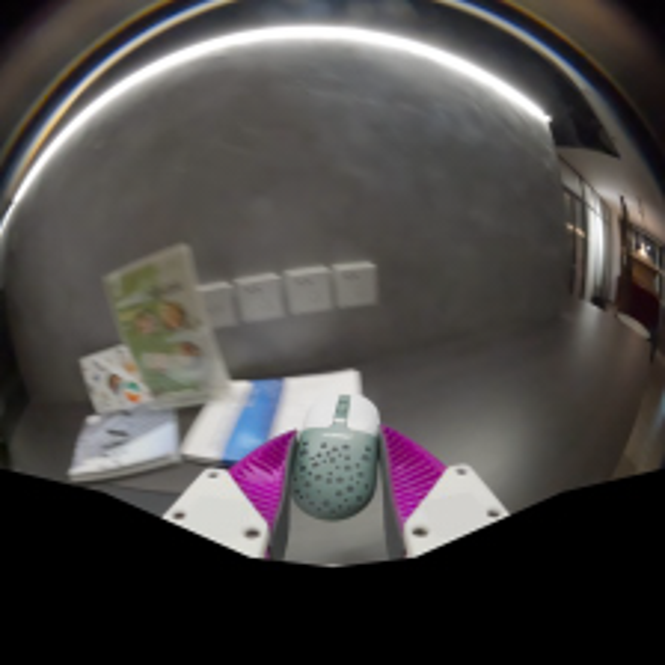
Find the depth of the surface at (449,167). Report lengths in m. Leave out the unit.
0.492
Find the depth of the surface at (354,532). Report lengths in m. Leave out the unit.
0.243
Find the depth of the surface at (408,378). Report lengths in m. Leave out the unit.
0.546
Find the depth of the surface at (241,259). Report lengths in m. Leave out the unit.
0.485
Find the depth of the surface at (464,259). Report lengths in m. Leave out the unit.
0.591
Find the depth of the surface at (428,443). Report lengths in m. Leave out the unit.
0.369
